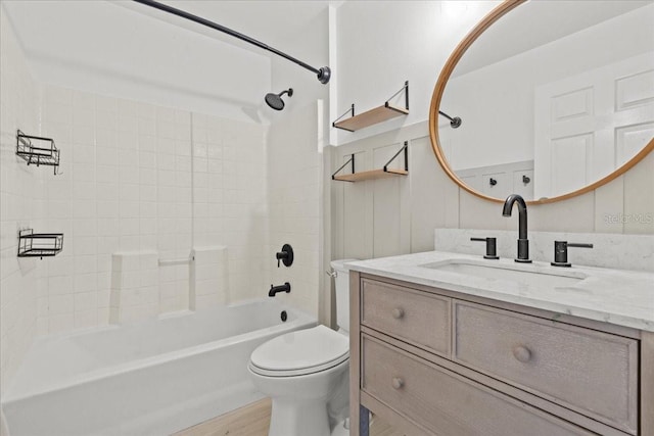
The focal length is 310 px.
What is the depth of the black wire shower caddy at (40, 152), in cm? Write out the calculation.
Edges: (15, 146), (60, 158)
True size ≈ 23.6 cm
Apparent size = √((60 − 15)² + (158 − 146)²) = 47 px
Depth = focal length × true size ÷ apparent size = 310 × 23.6 ÷ 47 = 155.7 cm
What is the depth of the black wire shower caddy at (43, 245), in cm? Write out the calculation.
Edges: (17, 243), (63, 245)
True size ≈ 22.7 cm
Apparent size = √((63 − 17)² + (245 − 243)²) = 46 px
Depth = focal length × true size ÷ apparent size = 310 × 22.7 ÷ 46 = 153.0 cm
